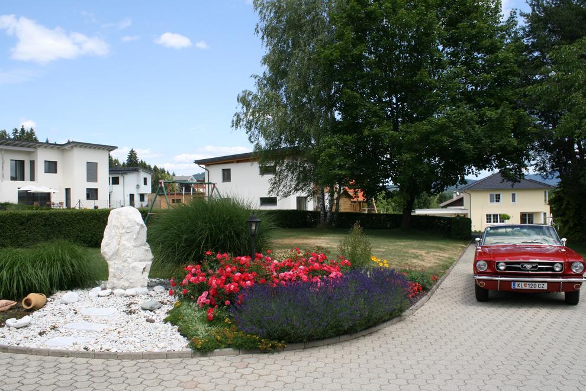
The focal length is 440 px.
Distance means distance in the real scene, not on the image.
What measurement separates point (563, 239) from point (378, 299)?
17.3 ft

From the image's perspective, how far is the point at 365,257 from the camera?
9.28m

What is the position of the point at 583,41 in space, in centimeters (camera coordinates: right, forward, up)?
(1154, 1753, 610)

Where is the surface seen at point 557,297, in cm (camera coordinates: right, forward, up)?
(538, 897, -208)

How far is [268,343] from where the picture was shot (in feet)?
17.7

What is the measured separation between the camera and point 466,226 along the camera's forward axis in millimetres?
23812

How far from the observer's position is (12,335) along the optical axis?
576cm

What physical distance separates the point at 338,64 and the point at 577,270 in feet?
60.7

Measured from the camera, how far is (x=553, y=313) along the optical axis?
7.63 meters

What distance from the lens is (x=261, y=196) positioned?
38.9 metres

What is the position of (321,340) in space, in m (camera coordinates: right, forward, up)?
(0.37, 5.78, -1.90)

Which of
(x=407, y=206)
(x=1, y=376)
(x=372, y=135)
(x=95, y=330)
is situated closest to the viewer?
(x=1, y=376)

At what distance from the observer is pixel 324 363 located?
16.7ft

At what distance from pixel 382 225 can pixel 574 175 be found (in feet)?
39.5

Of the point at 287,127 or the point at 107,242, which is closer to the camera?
the point at 107,242

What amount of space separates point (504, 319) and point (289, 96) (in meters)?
19.4

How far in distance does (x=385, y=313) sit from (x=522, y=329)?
80.7 inches

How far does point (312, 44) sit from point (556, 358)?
22.3 meters

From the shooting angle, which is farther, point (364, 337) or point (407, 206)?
point (407, 206)

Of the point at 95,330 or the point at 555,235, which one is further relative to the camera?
the point at 555,235

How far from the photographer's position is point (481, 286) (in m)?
8.20

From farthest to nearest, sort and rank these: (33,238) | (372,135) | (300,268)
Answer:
(372,135), (33,238), (300,268)

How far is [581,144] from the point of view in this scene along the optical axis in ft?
64.6
